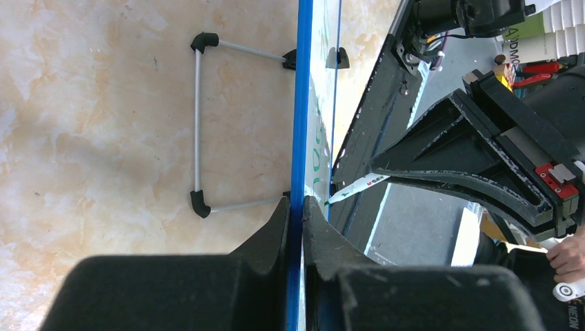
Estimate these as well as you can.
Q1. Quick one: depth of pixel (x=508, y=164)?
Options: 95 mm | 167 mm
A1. 167 mm

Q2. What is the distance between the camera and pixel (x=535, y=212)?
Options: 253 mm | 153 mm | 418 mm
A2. 153 mm

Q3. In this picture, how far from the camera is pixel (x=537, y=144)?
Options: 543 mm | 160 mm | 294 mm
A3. 160 mm

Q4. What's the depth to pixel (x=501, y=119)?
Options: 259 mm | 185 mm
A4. 185 mm

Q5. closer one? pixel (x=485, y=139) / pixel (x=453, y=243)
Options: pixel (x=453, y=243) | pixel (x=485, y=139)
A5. pixel (x=485, y=139)

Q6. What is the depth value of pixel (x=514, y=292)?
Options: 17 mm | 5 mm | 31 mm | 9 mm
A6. 31 mm

